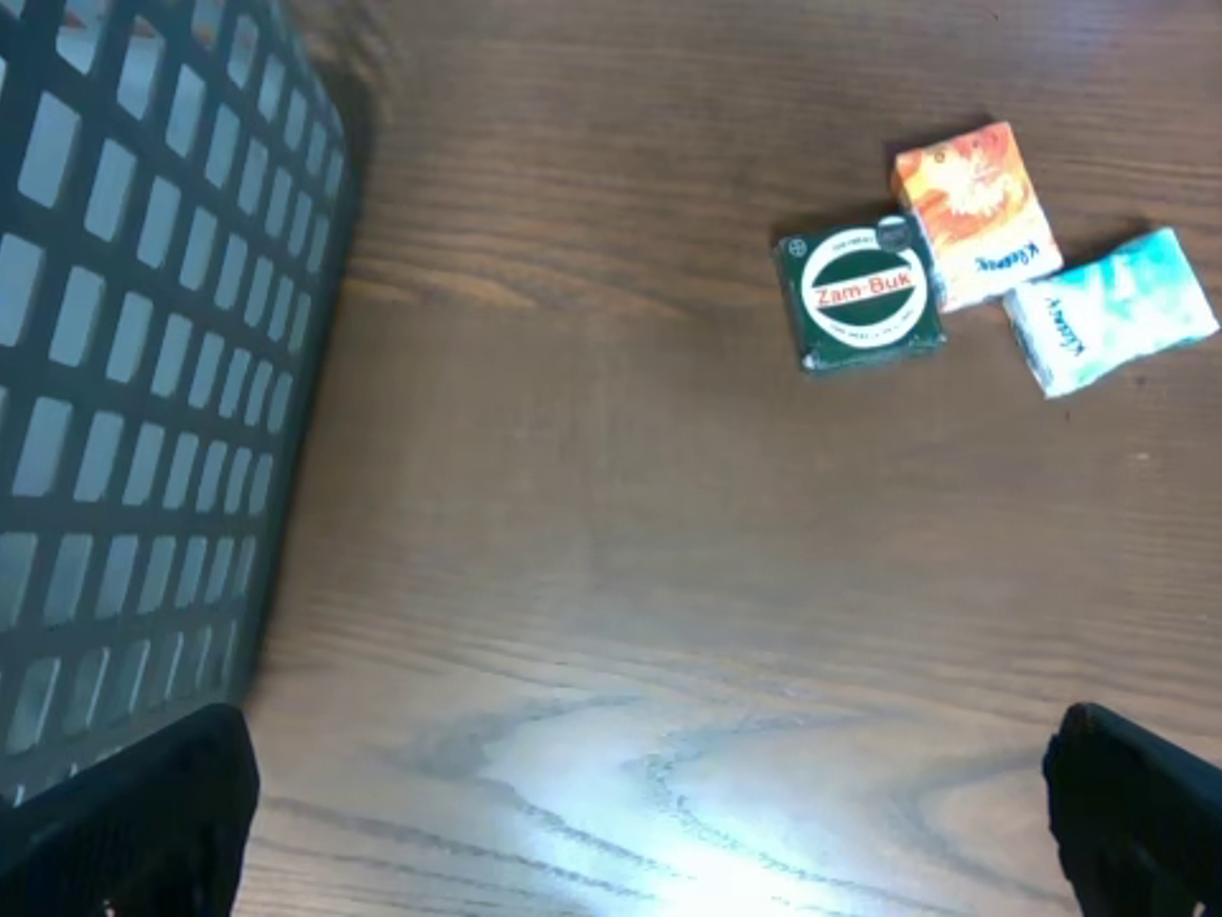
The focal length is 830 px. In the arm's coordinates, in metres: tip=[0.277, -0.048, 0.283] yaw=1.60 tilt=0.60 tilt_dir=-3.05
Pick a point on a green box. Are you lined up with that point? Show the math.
Green box: at (854, 268)
Where the gripper would land if lowered vertically: (668, 625)
Offset right in the picture: about 0.083 m
Offset up in the picture: about 0.160 m
Picture right, in the arm's axes = (cos(yaw), sin(yaw)) = (cos(1.60), sin(1.60)) = (-0.029, 1.000)
Picture up, in the arm's axes = (-sin(yaw), cos(yaw)) = (-1.000, -0.029)
Move = offset right * picture right + offset up * picture up = 0.083 * (-0.029, 1.000) + 0.160 * (-1.000, -0.029) = (-0.162, 0.078) m
New position = tip + move = (0.277, -0.048) + (-0.162, 0.078) = (0.115, 0.030) m
Distance to move = sqrt((-0.162)^2 + 0.078^2) = 0.180 m
Lined up (within 0.02 m)? 0.180 >= 0.02, so no
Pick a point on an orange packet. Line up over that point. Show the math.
Orange packet: at (961, 179)
Where the gripper would land if lowered vertically: (668, 625)
Offset right in the picture: about 0.131 m
Offset up in the picture: about 0.200 m
Picture right, in the arm's axes = (cos(yaw), sin(yaw)) = (cos(1.60), sin(1.60)) = (-0.029, 1.000)
Picture up, in the arm's axes = (-sin(yaw), cos(yaw)) = (-1.000, -0.029)
Move = offset right * picture right + offset up * picture up = 0.131 * (-0.029, 1.000) + 0.200 * (-1.000, -0.029) = (-0.204, 0.125) m
New position = tip + move = (0.277, -0.048) + (-0.204, 0.125) = (0.073, 0.077) m
Distance to move = sqrt((-0.204)^2 + 0.125^2) = 0.239 m
Lined up before the move (within 0.02 m)? 0.239 >= 0.02, so no
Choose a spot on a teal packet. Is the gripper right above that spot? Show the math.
Teal packet: at (1113, 309)
Where the gripper would land if lowered vertically: (668, 625)
Offset right in the picture: about 0.192 m
Offset up in the picture: about 0.137 m
Picture right, in the arm's axes = (cos(yaw), sin(yaw)) = (cos(1.60), sin(1.60)) = (-0.029, 1.000)
Picture up, in the arm's axes = (-sin(yaw), cos(yaw)) = (-1.000, -0.029)
Move = offset right * picture right + offset up * picture up = 0.192 * (-0.029, 1.000) + 0.137 * (-1.000, -0.029) = (-0.143, 0.188) m
New position = tip + move = (0.277, -0.048) + (-0.143, 0.188) = (0.134, 0.140) m
Distance to move = sqrt((-0.143)^2 + 0.188^2) = 0.236 m
Lined up (within 0.02 m)? 0.236 >= 0.02, so no
